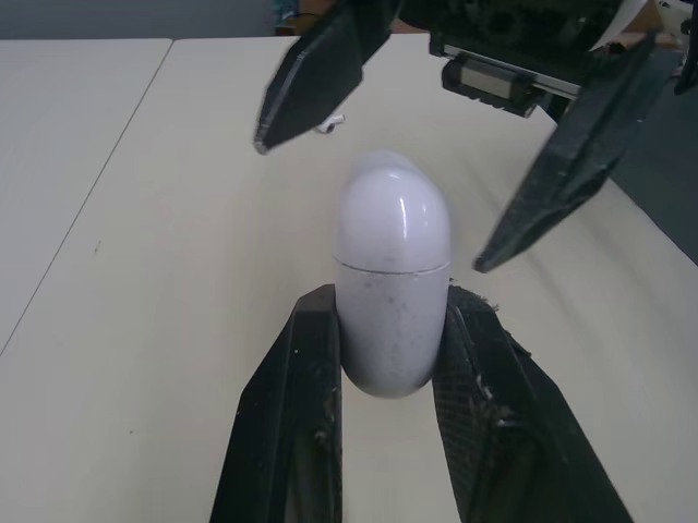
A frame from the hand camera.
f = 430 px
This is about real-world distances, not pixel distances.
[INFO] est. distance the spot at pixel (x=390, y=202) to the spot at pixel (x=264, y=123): 3 inches
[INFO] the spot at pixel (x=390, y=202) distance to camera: 3 inches
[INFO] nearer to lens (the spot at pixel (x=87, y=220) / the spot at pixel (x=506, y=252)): The spot at pixel (x=506, y=252)
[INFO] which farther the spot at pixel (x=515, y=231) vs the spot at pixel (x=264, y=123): The spot at pixel (x=264, y=123)
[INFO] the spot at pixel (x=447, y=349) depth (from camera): 3 inches
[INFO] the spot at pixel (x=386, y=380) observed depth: 3 inches
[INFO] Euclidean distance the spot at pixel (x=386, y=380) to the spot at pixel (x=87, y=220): 11 inches
